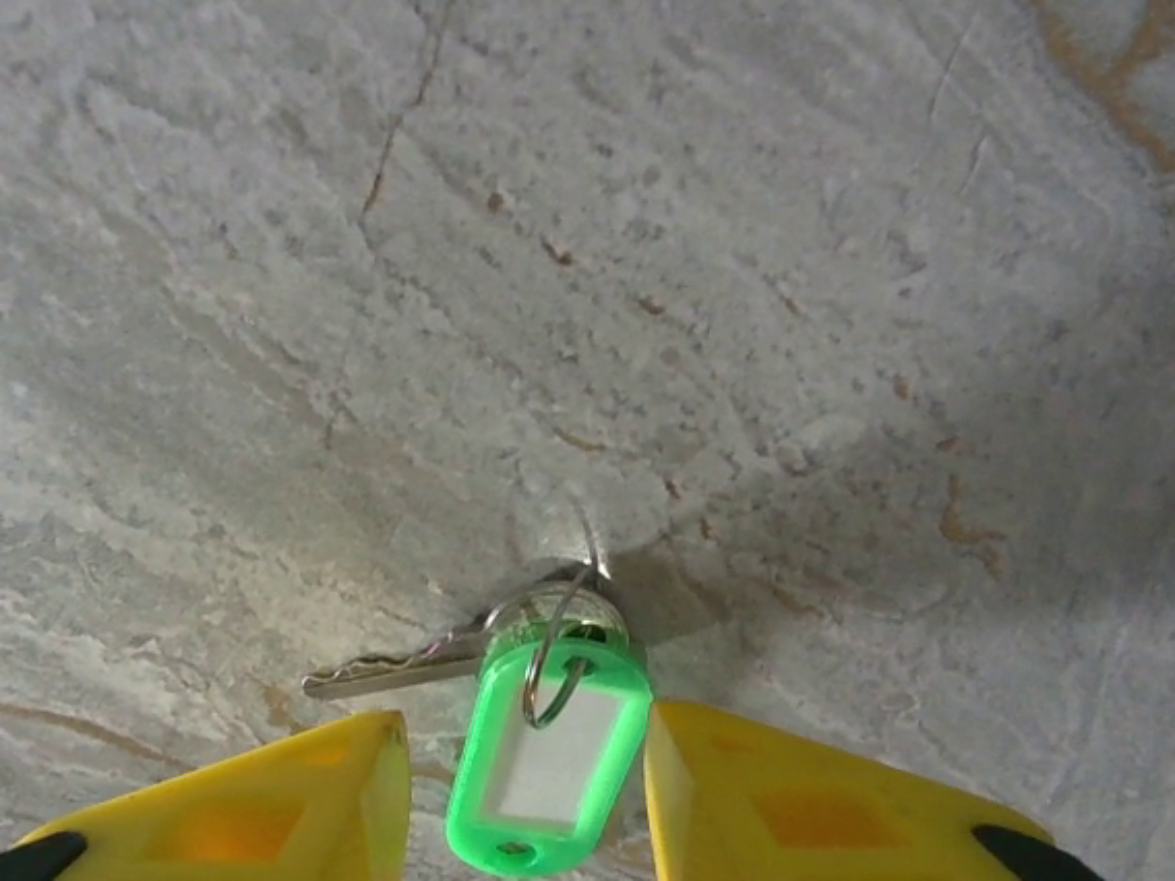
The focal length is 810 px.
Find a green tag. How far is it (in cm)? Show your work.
Position in the image: (538, 788)
Edge pixels: (468, 734), (627, 772)
Size in the image = sqrt((627 - 468)**2 + (772 - 734)**2) = 163 px
Actual size ~ 2.3 cm
Depth = focal length * actual size / size in the image = 810 * 2.3 / 163 = 11.4 cm
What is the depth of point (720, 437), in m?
0.089
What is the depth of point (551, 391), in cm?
8.6
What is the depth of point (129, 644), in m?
0.102
